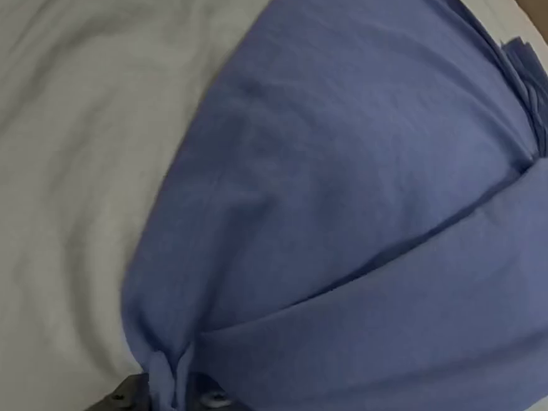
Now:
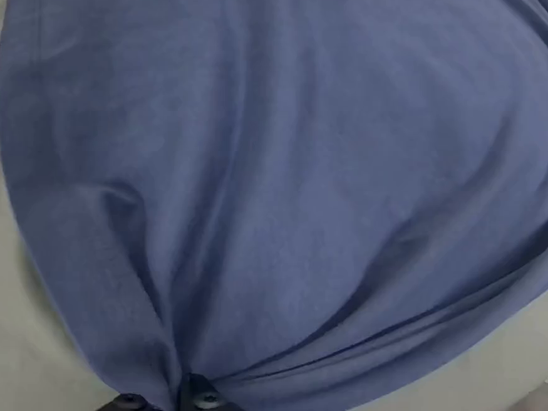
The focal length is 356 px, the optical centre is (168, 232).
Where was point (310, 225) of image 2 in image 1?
[359, 349]
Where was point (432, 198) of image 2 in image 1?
[455, 340]
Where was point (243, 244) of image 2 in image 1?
[303, 355]
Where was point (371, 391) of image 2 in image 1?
out of view
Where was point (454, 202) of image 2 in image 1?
[471, 346]
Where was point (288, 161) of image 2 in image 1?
[357, 286]
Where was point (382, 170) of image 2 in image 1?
[425, 307]
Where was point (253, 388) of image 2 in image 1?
out of view
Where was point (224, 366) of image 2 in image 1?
out of view
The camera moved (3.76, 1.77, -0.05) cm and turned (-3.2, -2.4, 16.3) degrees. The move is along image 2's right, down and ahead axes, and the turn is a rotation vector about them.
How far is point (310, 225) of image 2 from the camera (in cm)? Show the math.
In image 1: (359, 349)
Lens distortion: too large to triangulate
Estimated depth ≈ 12.0 cm
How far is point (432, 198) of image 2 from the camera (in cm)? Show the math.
In image 1: (455, 340)
Lens distortion: too large to triangulate
Estimated depth ≈ 12.6 cm
